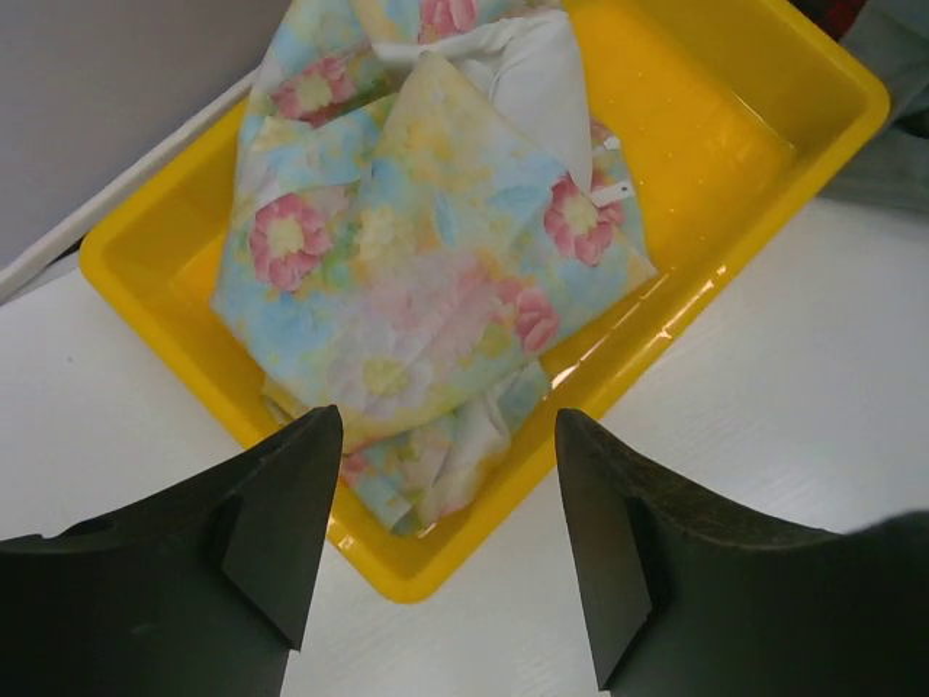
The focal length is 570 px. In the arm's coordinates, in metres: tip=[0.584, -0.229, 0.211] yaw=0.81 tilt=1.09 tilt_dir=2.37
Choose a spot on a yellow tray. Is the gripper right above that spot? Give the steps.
Yellow tray: at (736, 108)
Where the gripper would land: (455, 445)
Offset right in the picture ≈ 0.178 m
Offset up in the picture ≈ 0.209 m
Picture right, in the arm's axes = (cos(yaw), sin(yaw)) = (cos(0.81), sin(0.81)) = (0.689, 0.724)
Picture up, in the arm's axes = (-sin(yaw), cos(yaw)) = (-0.724, 0.689)
Move = offset right * picture right + offset up * picture up = 0.178 * (0.689, 0.724) + 0.209 * (-0.724, 0.689) = (-0.029, 0.273) m
New position = tip + move = (0.584, -0.229) + (-0.029, 0.273) = (0.555, 0.044) m
Distance to move = sqrt((-0.029)^2 + 0.273^2) = 0.275 m
Lined up (within 0.02 m)? 0.275 >= 0.02, so no
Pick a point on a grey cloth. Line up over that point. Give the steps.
Grey cloth: at (889, 37)
Where the gripper would land: (455, 445)
Offset right in the picture ≈ 0.245 m
Offset up in the picture ≈ 0.222 m
Picture right, in the arm's axes = (cos(yaw), sin(yaw)) = (cos(0.81), sin(0.81)) = (0.689, 0.724)
Picture up, in the arm's axes = (-sin(yaw), cos(yaw)) = (-0.724, 0.689)
Move = offset right * picture right + offset up * picture up = 0.245 * (0.689, 0.724) + 0.222 * (-0.724, 0.689) = (0.008, 0.330) m
New position = tip + move = (0.584, -0.229) + (0.008, 0.330) = (0.592, 0.101) m
Distance to move = sqrt(0.008^2 + 0.330^2) = 0.330 m
Lined up already (within 0.02 m)? 0.330 >= 0.02, so no
